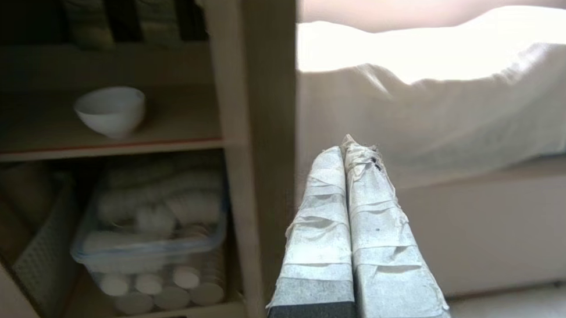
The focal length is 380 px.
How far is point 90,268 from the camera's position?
788mm

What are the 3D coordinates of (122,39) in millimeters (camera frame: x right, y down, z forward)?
(-355, -264, 870)

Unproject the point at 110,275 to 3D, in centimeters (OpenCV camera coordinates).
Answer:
(-36.6, 25.1, 81.1)

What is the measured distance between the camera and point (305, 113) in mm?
654

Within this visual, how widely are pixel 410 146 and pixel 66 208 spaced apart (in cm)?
84.1

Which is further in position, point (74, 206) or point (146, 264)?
point (74, 206)

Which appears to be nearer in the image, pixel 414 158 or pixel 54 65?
pixel 414 158

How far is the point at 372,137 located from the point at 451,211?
0.832 ft

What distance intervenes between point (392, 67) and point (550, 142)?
1.256 feet

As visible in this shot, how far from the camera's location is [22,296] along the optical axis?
0.72 m

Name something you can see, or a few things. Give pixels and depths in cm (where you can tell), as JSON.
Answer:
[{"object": "white-draped bench", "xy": [463, 82], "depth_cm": 65.4}, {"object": "dish", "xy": [110, 110]}]

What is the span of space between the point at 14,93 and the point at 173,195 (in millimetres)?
412

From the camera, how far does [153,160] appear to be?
1.03 metres

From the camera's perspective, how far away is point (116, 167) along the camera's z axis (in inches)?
38.99

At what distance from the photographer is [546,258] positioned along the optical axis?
34.72 inches

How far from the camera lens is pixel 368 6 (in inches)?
35.83

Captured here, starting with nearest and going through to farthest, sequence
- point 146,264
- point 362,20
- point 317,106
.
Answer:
1. point 317,106
2. point 146,264
3. point 362,20

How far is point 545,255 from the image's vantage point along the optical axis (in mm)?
872
